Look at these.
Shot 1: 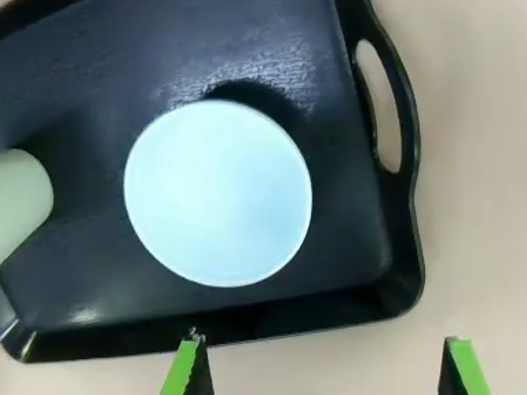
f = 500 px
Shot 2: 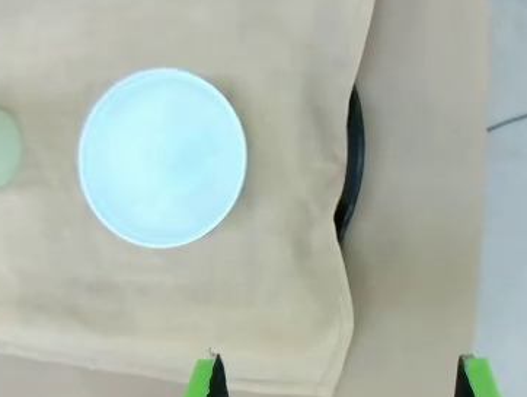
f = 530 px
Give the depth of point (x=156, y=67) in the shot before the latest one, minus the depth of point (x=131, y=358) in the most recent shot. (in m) -0.081
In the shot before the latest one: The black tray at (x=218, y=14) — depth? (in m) 0.305
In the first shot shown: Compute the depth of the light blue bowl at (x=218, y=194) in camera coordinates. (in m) 0.291
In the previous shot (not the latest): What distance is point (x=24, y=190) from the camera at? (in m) 0.339
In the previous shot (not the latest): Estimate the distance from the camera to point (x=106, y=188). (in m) 0.365
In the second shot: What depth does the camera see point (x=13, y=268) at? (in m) 0.417
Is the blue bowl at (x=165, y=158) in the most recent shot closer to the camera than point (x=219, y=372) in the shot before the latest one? Yep
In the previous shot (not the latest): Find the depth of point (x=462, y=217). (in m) 0.327
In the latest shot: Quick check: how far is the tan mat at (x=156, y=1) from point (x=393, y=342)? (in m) 0.315
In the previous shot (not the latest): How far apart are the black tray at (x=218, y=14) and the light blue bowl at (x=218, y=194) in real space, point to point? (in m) 0.116
